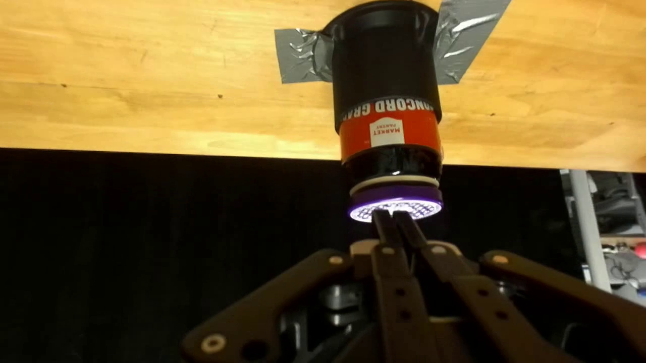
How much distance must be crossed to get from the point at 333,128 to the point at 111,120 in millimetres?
240

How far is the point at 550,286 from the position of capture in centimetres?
10.7

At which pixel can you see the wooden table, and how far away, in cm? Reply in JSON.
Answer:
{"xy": [152, 100], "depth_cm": 36.0}

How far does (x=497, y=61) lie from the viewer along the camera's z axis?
1.067 ft

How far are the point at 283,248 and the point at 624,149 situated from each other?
0.561 meters

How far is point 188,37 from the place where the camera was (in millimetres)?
279

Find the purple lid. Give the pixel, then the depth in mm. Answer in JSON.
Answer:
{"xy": [396, 194], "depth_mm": 229}

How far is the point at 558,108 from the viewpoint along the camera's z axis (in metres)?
0.413

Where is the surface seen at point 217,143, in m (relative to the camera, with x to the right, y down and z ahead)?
(-0.132, -0.049, 0.459)

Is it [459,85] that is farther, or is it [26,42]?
[459,85]

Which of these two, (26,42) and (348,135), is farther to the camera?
(26,42)

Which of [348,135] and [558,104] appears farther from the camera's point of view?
[558,104]

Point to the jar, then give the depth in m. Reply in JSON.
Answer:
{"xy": [390, 160], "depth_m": 0.232}

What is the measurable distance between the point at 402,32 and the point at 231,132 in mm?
243

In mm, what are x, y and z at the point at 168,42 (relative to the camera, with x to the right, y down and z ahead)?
(-119, -108, 282)

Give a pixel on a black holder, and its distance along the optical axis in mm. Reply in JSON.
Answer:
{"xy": [386, 65], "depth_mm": 251}

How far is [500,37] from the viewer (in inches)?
11.60

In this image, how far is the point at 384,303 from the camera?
9.2 centimetres

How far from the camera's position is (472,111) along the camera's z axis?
0.413m

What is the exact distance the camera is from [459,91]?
370 mm

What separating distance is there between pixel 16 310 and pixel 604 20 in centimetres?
80.7
